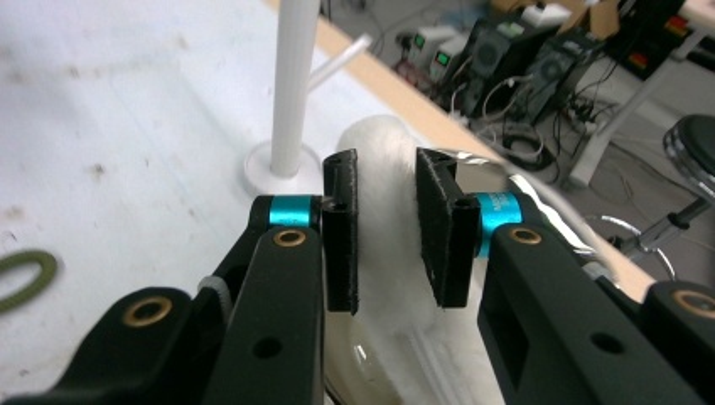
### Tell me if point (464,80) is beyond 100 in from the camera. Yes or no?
No.

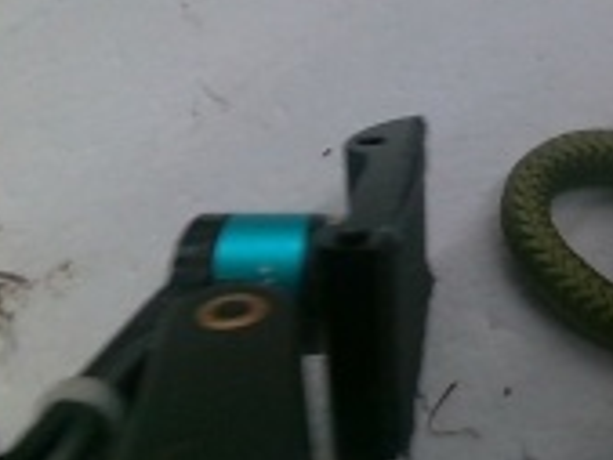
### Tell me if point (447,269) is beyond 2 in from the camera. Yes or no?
Yes.

